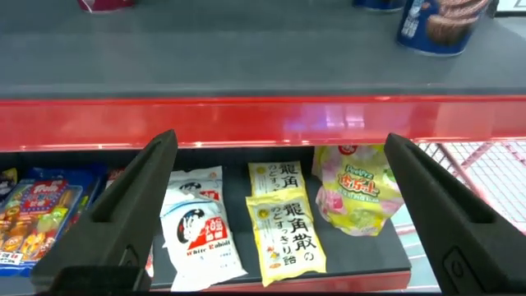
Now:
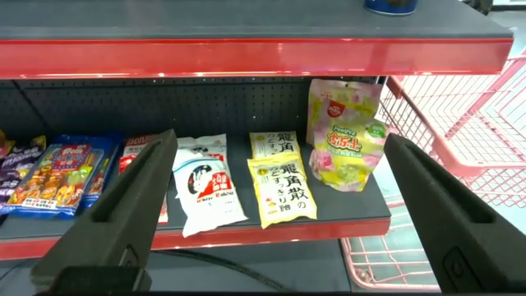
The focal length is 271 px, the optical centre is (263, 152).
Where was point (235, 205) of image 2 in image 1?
[232, 258]
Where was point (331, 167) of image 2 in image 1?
[342, 210]
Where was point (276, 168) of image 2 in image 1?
[279, 209]
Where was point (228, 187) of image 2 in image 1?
[223, 236]
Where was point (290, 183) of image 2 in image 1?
[295, 229]
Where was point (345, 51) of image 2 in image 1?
[380, 113]
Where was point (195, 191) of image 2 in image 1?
[185, 239]
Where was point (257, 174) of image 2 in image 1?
[257, 216]
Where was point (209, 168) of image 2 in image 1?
[201, 213]
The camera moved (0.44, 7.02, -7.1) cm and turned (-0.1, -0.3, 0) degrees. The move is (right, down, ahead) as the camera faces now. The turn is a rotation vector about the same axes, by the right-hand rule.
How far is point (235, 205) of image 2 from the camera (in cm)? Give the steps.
Match in image 1: (232, 258)
Lens distortion: small
Corrected for the turn = (232, 258) rotated by (0.1, 0.3, 0) degrees = (233, 257)
Disparity in y = 257 - 205 = 52 px
Pixels from centre = 257 - 152 = 105 px
Depth = (focal length * move down - pixels from centre * move ahead) / disparity = (271 * 7.02 - 105 * (-7.1)) / 52 = (1902.42 - (-745.5)) / 52 = 2647.92 / 52 = 50.9 cm
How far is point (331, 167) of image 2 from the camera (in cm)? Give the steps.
Match in image 1: (342, 210)
Lens distortion: small
Corrected for the turn = (342, 210) rotated by (0.1, 0.3, 0) degrees = (344, 210)
Disparity in y = 210 - 167 = 43 px
Pixels from centre = 210 - 152 = 58 px
Depth = (focal length * move down - pixels from centre * move ahead) / disparity = (271 * 7.02 - 58 * (-7.1)) / 43 = (1902.42 - (-411.8)) / 43 = 2314.22 / 43 = 53.8 cm
